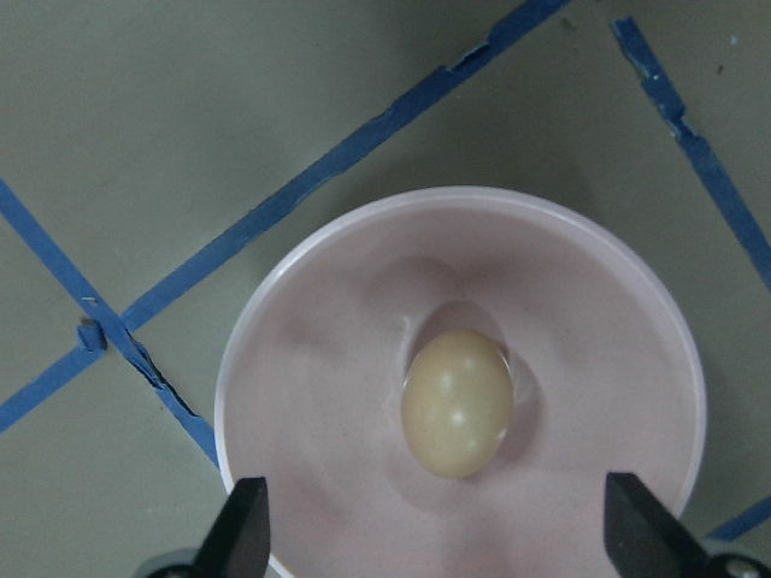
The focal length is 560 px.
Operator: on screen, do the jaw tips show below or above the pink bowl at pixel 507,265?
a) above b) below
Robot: b
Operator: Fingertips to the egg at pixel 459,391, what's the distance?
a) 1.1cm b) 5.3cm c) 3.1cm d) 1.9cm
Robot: b
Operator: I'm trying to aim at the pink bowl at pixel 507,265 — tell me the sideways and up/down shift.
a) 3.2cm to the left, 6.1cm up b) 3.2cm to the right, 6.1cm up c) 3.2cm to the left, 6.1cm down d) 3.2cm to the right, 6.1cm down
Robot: b
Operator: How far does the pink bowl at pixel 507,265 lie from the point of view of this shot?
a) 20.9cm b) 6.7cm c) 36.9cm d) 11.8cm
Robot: a
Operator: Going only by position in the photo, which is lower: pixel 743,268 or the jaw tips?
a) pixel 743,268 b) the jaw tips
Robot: b
